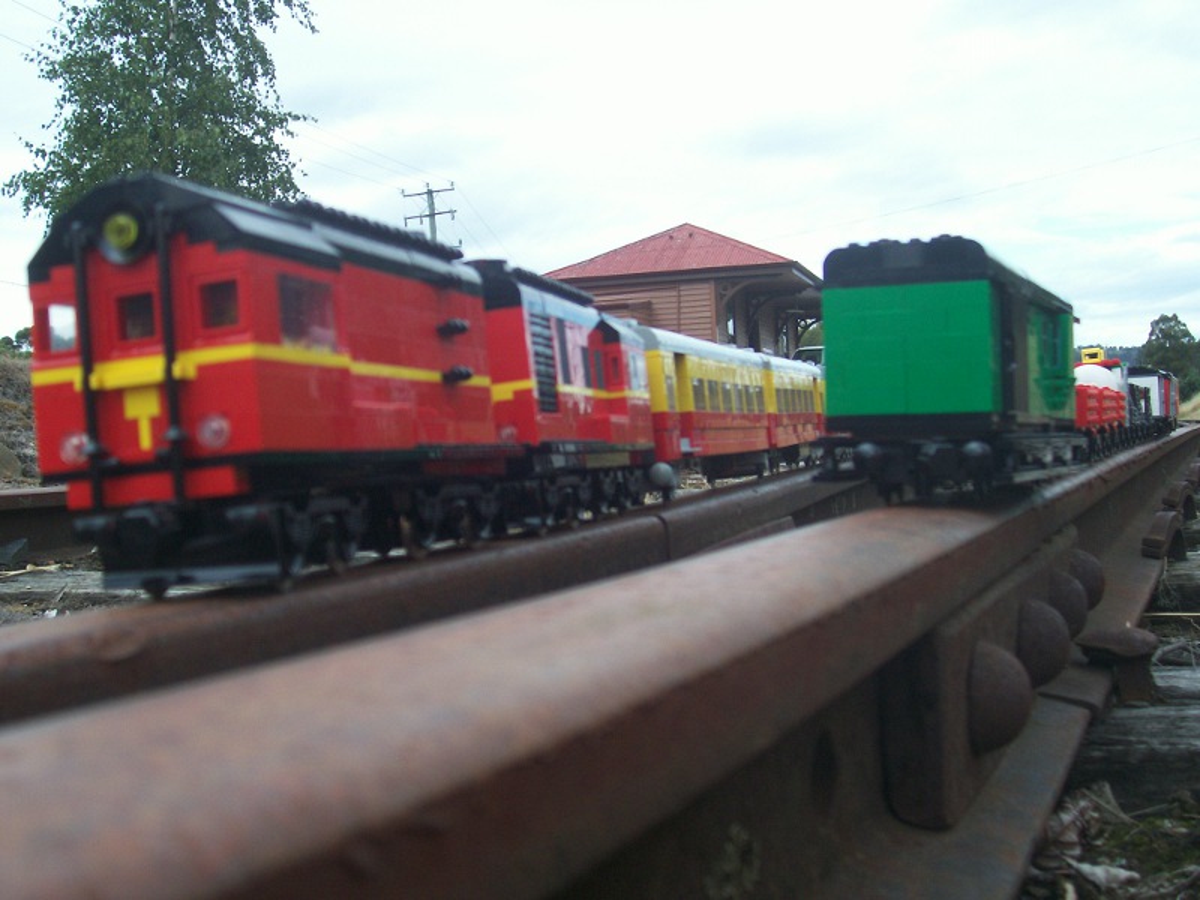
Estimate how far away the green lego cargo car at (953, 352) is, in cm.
62.9
